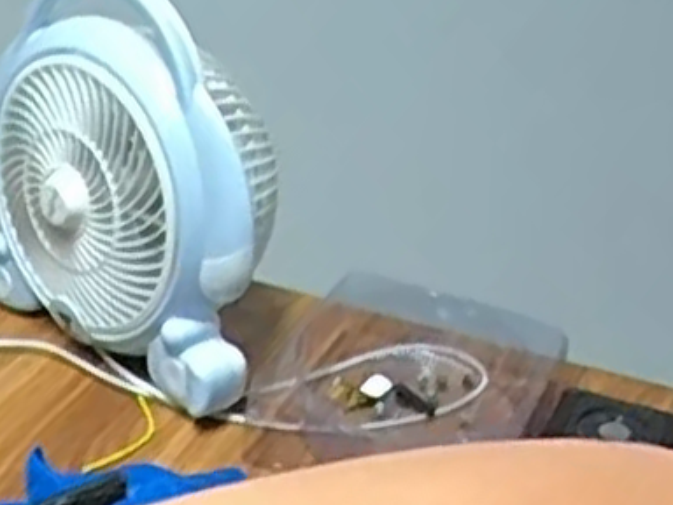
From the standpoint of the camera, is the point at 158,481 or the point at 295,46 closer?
the point at 158,481

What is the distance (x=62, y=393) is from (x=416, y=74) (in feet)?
1.728

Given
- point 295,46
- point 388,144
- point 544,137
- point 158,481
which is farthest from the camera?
point 295,46

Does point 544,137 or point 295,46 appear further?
point 295,46

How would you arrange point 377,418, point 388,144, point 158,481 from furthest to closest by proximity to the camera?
point 388,144 > point 377,418 > point 158,481

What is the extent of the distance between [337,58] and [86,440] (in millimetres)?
696

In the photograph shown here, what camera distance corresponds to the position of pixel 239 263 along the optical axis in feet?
2.329

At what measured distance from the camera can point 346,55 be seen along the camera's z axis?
1283 millimetres

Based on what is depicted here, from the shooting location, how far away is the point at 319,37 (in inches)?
51.99

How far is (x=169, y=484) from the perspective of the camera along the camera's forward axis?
0.676 meters

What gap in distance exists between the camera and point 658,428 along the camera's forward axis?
73.7 centimetres

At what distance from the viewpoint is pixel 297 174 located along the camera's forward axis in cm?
143.3

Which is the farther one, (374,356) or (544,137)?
(544,137)

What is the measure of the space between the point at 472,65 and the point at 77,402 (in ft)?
1.560

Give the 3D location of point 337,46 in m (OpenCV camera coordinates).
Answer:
(0.001, -0.233, 1.295)

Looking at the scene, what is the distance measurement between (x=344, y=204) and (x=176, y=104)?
2.179 ft

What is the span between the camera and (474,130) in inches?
41.40

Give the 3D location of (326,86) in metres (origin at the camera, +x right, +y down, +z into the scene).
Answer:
(-0.011, -0.194, 1.340)

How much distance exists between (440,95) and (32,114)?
0.449 meters

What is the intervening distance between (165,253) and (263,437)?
132 millimetres

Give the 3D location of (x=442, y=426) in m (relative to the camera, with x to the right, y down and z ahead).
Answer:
(0.068, 0.112, 0.744)

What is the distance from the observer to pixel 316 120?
1.370m

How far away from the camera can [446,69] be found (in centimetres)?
108.9
